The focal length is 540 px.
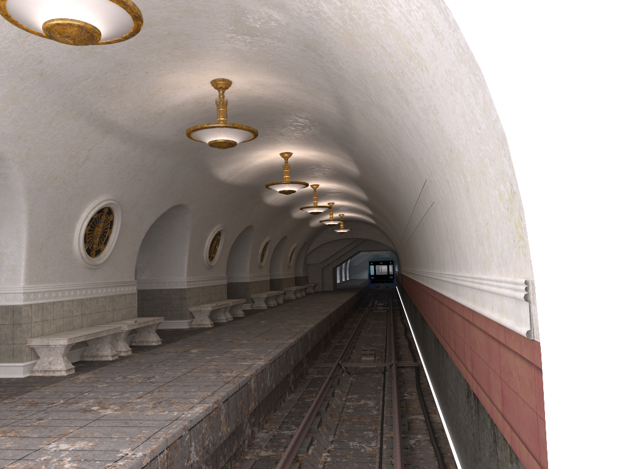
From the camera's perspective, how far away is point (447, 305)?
603cm

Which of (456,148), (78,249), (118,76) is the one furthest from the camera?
(78,249)

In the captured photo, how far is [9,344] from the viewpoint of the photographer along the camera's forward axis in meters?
7.36

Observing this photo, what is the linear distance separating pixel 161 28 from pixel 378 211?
1392cm

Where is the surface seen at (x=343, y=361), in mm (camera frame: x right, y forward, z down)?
(765, 13174, 3097)

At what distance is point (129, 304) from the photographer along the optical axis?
10.3 metres

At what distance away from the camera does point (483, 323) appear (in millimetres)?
3739

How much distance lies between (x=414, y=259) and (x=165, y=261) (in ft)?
20.0

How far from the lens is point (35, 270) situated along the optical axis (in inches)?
301

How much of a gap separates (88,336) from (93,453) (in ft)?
13.6

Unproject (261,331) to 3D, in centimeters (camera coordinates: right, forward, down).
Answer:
(-111, 1184, 213)

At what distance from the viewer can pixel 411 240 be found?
12.6 meters

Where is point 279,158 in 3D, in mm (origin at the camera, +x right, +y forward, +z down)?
(-780, 12936, -1816)

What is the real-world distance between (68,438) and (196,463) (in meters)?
1.15

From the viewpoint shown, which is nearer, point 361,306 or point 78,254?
point 78,254

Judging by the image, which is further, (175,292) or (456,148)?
(175,292)

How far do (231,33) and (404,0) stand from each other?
348cm

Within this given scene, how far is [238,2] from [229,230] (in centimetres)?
1108

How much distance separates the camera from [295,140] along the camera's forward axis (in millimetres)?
11187

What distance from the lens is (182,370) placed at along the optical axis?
7.41 metres

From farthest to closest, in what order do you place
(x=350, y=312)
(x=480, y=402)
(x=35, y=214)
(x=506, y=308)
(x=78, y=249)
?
(x=350, y=312) > (x=78, y=249) > (x=35, y=214) > (x=480, y=402) > (x=506, y=308)

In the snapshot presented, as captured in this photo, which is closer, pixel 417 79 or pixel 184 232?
pixel 417 79

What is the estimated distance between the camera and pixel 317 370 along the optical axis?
12.5 meters
